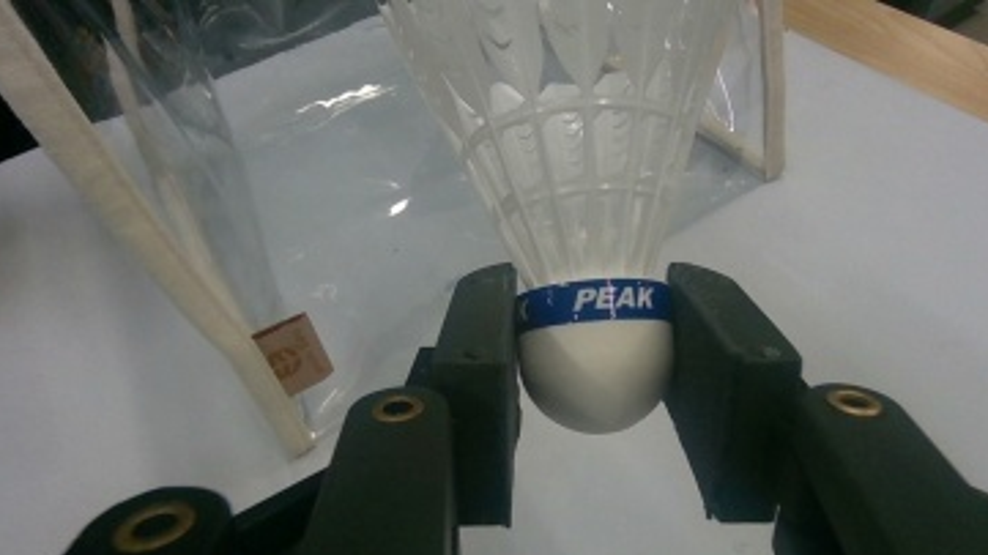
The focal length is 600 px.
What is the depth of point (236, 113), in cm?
35.0
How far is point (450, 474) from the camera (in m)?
0.063
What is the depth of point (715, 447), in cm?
8.3
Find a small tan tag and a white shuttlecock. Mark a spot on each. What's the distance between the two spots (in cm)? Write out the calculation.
Small tan tag: at (291, 345), depth ≈ 18.9 cm
White shuttlecock: at (565, 83), depth ≈ 9.1 cm
Offset across the image ≈ 9.5 cm
Depth offset = 18.9 − 9.1 = 9.8 cm
Total distance = √(offset across the image² + depth offset²) = √(9.5² + 9.8²) = 13.6 cm
